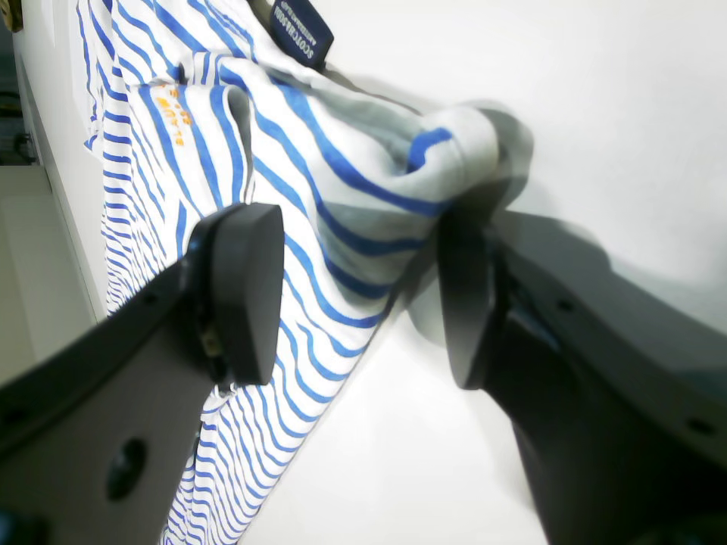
How far into the scene is the dark tag at (x=300, y=30), counting from the camera?
a: 9.2 centimetres b: 13.6 centimetres
b

How far into the scene is the spot at pixel (x=24, y=341), counting from the camera?
a: 293.8 centimetres b: 70.9 centimetres c: 144.3 centimetres d: 598.1 centimetres
b

How far into the scene is the spot at pixel (x=547, y=87), counting from the camera?
a: 8.4 centimetres b: 12.7 centimetres c: 19.2 centimetres d: 29.0 centimetres
a

How far into the scene is the spot at pixel (x=634, y=293), counting from the camera?
a: 2.6 centimetres b: 4.6 centimetres c: 1.5 centimetres d: 8.1 centimetres
d

How far into the scene is the spot at pixel (x=44, y=331), counting from the camera?
a: 42.5 centimetres b: 72.5 centimetres
b

How far into the scene is the spot at pixel (x=1, y=373), counting from the camera?
a: 44.8 centimetres b: 67.5 centimetres
b

The dark tag at (x=300, y=30) and the spot at pixel (x=1, y=373): distance?
a: 174.0 centimetres b: 83.3 centimetres c: 19.1 centimetres d: 39.9 centimetres
b

What's the depth of the spot at pixel (x=642, y=131) in this frame?
a: 3.6 centimetres b: 7.4 centimetres
b

